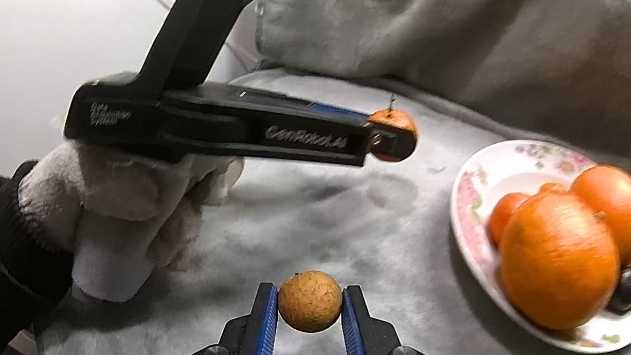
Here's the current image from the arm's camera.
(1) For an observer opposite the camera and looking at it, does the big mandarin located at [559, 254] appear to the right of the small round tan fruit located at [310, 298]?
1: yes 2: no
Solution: 2: no
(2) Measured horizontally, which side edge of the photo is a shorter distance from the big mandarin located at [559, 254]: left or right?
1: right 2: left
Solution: 1: right
